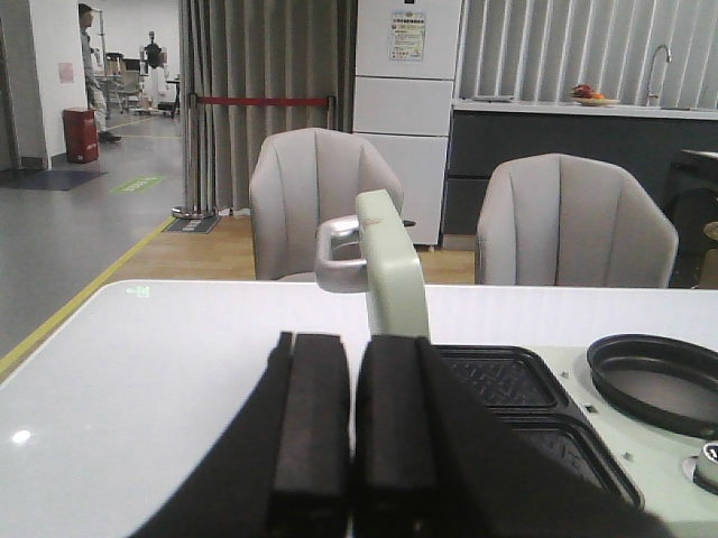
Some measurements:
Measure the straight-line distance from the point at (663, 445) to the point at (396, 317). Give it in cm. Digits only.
29.8
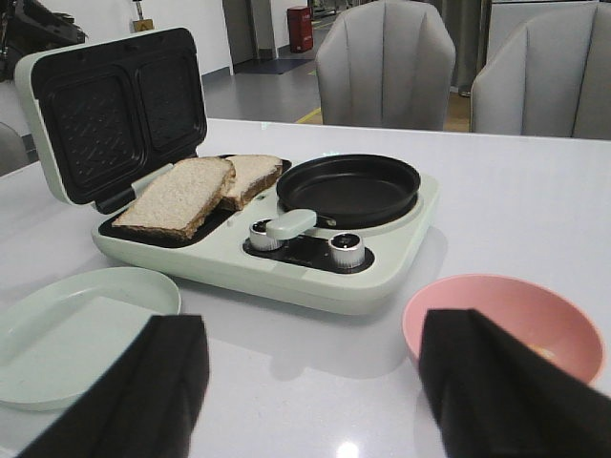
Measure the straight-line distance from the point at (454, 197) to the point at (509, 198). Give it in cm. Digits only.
6.9
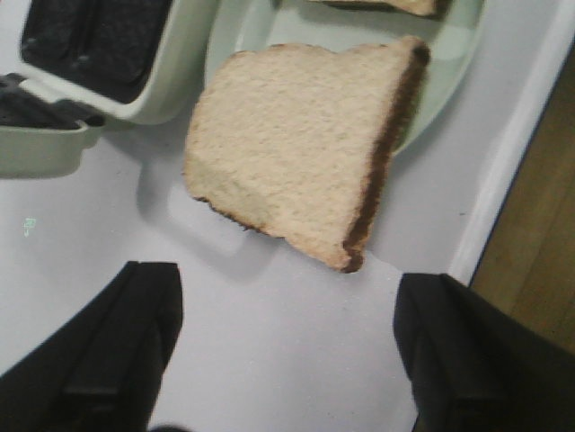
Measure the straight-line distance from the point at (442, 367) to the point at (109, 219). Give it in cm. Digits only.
37.5
